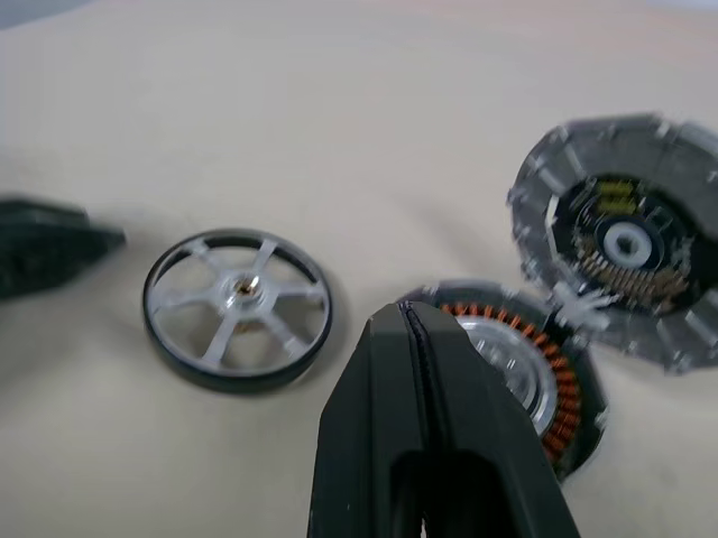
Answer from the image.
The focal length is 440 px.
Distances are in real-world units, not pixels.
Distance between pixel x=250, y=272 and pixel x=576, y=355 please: 146 mm.
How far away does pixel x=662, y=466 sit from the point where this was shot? 171 mm.
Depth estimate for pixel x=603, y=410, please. 160 mm.
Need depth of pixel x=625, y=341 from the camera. 165 mm.
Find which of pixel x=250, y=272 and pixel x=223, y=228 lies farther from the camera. Pixel x=223, y=228.
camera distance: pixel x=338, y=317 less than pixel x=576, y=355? No.
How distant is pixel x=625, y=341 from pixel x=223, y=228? 204 mm.
